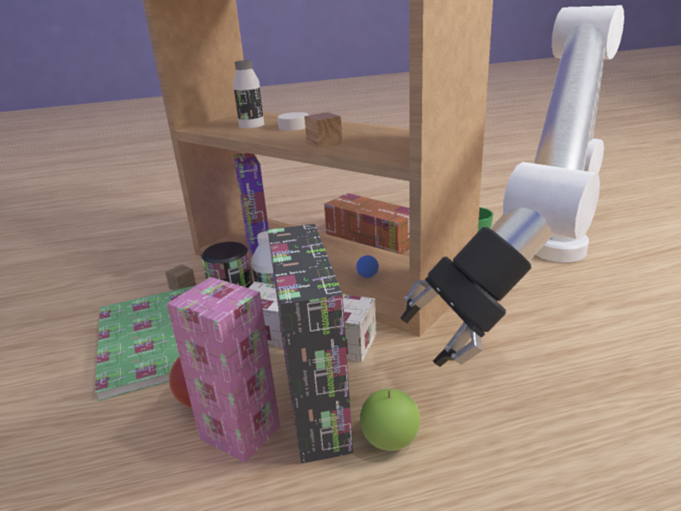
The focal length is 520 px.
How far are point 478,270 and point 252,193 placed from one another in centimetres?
51.3

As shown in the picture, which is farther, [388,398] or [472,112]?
[472,112]

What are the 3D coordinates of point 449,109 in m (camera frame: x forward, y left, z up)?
(0.679, -0.143, 0.192)

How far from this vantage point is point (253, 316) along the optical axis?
21.34 inches

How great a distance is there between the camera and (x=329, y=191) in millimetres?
1377

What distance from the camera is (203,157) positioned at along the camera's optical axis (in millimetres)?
1014

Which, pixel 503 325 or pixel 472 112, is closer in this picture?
pixel 472 112

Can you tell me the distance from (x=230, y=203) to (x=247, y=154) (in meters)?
0.14

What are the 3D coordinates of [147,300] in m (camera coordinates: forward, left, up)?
(0.892, 0.333, -0.077)

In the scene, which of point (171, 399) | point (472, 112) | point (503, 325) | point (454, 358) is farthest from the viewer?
point (503, 325)

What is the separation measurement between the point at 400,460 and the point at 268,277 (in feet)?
1.19

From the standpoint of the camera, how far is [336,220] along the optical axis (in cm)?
109.2

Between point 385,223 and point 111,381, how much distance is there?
55.1cm

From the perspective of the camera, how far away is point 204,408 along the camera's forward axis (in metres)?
0.58

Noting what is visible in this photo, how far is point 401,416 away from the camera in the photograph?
558mm

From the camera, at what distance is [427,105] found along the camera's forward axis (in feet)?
2.07

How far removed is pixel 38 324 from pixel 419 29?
29.92 inches

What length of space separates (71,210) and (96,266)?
40.0cm

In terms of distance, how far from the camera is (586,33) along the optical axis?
75.5 cm

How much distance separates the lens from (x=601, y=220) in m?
1.11

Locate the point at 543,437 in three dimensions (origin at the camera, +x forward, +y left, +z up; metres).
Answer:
(0.591, -0.232, -0.208)

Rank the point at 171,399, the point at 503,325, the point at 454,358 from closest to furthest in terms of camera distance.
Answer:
1. the point at 454,358
2. the point at 171,399
3. the point at 503,325

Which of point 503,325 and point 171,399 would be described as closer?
point 171,399
